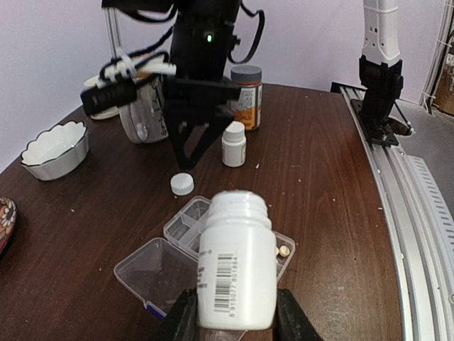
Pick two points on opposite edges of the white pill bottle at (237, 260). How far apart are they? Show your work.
Actual size: about 2.9 cm
Edges: (198, 260), (275, 260)
Size in pixels = 275 - 198 = 77 px
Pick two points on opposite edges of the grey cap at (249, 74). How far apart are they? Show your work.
Actual size: about 4.9 cm
Edges: (230, 74), (262, 74)
Size in pixels = 262 - 230 = 32 px
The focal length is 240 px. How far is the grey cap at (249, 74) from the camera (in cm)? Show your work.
Depth = focal length * actual size / size in pixels = 240 * 4.9 / 32 = 36.8 cm
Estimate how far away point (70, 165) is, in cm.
32.8
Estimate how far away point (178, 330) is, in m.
0.062
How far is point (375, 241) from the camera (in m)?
0.241
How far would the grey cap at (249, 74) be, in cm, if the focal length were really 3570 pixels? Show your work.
Depth = focal length * actual size / size in pixels = 3570 * 4.9 / 32 = 546.7 cm
